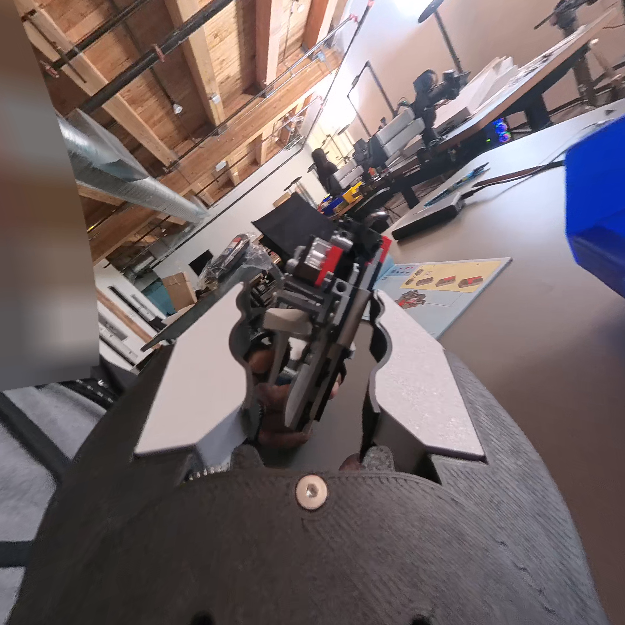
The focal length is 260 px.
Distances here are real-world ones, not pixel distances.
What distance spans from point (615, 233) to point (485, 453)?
18.1 centimetres

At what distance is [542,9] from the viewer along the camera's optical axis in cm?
265.2

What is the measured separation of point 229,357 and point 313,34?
662.9 centimetres

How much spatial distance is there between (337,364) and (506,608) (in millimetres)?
106

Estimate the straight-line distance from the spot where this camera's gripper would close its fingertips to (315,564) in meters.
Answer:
0.12

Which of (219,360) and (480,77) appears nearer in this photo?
(219,360)

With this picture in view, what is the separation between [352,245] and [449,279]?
222mm

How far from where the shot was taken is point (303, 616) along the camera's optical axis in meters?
0.04

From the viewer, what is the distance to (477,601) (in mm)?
39

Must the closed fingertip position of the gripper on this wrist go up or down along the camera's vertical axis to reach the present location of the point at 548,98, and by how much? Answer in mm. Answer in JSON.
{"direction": "up", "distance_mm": 2615}

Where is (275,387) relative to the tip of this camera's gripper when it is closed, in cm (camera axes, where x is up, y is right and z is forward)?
(-7.8, -3.0, 6.7)

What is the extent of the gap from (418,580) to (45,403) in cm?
33.3

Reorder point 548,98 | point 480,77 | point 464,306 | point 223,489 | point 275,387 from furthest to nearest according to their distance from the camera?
1. point 548,98
2. point 480,77
3. point 464,306
4. point 275,387
5. point 223,489

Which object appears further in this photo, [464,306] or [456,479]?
[464,306]

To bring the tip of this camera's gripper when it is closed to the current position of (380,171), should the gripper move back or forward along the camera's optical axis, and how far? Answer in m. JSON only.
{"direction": "forward", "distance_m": 1.453}

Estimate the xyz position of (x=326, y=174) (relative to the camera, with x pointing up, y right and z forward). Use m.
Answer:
(1.799, 0.184, 3.415)

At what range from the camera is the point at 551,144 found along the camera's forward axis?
16.97 inches

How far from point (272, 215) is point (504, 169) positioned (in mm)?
1042

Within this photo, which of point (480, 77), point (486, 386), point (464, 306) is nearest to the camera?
point (486, 386)

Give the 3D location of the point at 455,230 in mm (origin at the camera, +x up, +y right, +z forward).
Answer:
(129, 225, 413)

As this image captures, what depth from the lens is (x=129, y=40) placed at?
2.81m

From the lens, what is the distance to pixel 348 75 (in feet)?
16.11

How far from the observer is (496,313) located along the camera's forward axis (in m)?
0.23

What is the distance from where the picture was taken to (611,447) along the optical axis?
124 millimetres

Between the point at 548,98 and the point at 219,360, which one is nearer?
the point at 219,360

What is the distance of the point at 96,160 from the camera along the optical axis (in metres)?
2.50

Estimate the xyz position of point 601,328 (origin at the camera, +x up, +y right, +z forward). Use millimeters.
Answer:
(-10, 184, 167)
